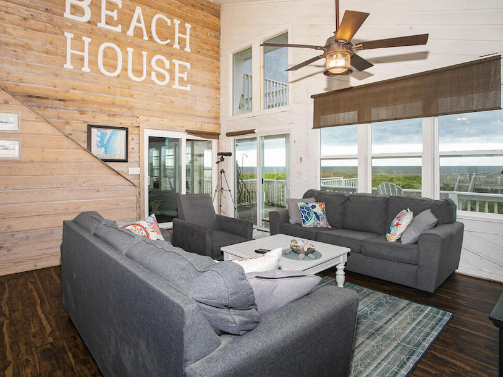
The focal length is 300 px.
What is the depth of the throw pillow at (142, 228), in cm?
265.6
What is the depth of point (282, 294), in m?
1.381
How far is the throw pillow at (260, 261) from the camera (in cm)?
154.0
